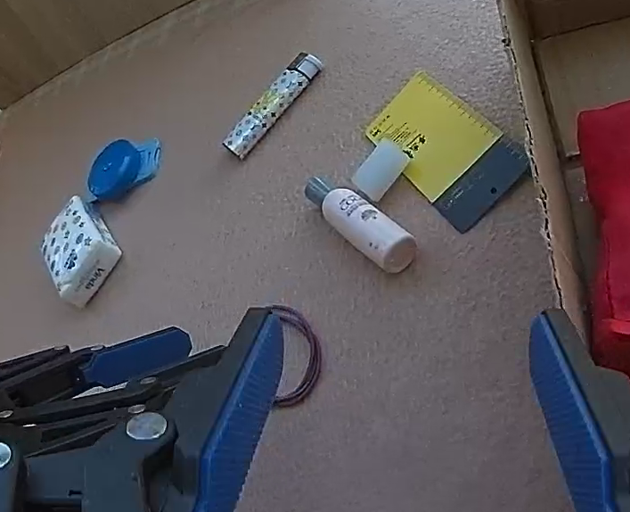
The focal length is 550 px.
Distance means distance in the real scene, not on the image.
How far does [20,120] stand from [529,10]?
627 mm

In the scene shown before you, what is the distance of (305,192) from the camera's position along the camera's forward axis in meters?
0.292

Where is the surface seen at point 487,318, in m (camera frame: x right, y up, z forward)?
(0.073, -0.028, 0.226)

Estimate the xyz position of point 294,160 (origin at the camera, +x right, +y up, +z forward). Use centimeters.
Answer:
(-1.3, 5.6, 32.4)

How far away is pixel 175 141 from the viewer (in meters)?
0.402

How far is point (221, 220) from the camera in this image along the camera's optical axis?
1.107 feet

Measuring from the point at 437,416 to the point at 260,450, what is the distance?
9.2cm

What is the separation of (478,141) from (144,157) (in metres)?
0.261

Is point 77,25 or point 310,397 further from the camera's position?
point 77,25

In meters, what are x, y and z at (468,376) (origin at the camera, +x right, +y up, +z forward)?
(0.062, -0.052, 0.221)

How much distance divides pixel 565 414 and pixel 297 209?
23.3cm

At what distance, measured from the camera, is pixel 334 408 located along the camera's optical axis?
0.248m

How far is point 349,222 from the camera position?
0.262 meters

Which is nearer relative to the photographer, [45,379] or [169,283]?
[45,379]

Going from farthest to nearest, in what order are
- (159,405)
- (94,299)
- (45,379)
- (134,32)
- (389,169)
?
1. (134,32)
2. (94,299)
3. (389,169)
4. (45,379)
5. (159,405)

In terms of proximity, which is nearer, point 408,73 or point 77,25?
point 408,73

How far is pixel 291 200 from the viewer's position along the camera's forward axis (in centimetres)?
31.3

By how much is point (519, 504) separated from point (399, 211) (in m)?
0.150

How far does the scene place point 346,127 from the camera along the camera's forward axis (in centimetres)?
31.2

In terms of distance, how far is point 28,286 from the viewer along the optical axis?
1.461ft

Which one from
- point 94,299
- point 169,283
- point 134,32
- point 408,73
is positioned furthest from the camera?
point 134,32

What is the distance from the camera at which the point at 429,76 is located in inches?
11.56

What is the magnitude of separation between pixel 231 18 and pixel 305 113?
16.5 cm
